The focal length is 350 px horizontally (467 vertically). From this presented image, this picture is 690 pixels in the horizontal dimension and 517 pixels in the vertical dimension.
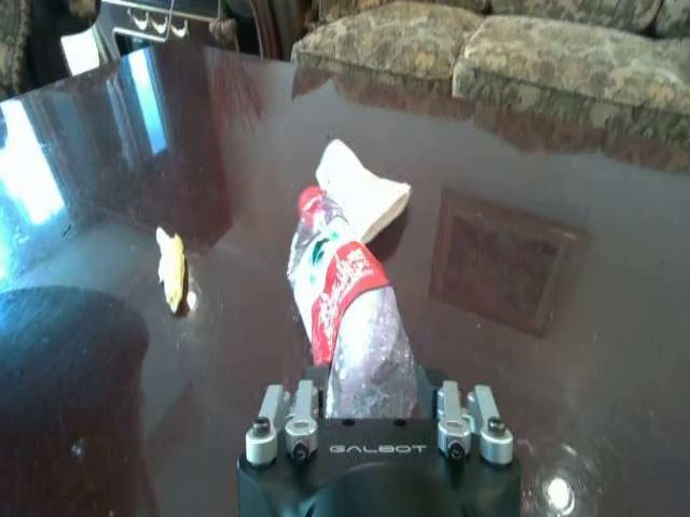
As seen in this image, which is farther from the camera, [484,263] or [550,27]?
[550,27]

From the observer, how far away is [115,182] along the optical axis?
42.5 centimetres

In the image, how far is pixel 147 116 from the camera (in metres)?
0.55

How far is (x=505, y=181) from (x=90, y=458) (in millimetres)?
460

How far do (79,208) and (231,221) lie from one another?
175mm

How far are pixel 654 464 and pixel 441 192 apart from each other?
0.27 meters

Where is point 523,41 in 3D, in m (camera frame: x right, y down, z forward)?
(0.487, -0.466, 0.977)

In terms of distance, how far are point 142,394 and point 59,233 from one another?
0.21 meters

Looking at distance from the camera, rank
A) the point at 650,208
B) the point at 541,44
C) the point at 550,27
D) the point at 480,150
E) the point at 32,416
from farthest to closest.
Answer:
the point at 550,27, the point at 541,44, the point at 480,150, the point at 650,208, the point at 32,416

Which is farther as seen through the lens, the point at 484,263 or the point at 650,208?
the point at 650,208

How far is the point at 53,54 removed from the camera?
92.4cm

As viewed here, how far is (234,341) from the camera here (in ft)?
0.91

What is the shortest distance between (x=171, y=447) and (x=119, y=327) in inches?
4.20

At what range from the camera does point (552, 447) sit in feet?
0.74

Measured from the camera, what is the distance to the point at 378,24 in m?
1.11

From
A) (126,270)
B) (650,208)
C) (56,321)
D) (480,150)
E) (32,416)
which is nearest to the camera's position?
(32,416)

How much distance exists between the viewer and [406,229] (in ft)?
1.23

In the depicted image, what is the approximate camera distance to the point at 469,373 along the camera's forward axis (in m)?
0.26

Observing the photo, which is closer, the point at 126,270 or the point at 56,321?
the point at 56,321

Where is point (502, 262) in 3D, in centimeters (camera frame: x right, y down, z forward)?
(15.1, 0.0, 34.4)

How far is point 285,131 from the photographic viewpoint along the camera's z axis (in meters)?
0.53

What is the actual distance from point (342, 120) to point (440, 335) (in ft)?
1.18

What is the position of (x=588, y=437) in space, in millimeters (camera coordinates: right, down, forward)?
(159, 88, 232)
